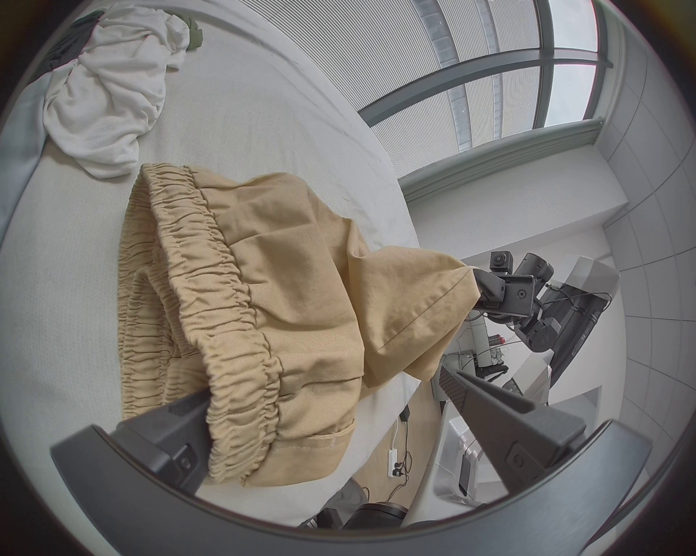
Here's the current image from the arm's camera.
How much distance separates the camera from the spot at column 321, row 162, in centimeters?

About 32 centimeters from the camera.

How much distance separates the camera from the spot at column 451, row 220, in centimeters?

About 176 centimeters from the camera.

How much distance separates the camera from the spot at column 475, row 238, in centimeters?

About 164 centimeters from the camera.

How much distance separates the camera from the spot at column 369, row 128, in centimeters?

About 107 centimeters from the camera.

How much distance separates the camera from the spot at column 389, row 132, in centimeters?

About 122 centimeters from the camera.

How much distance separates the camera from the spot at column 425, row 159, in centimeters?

About 151 centimeters from the camera.

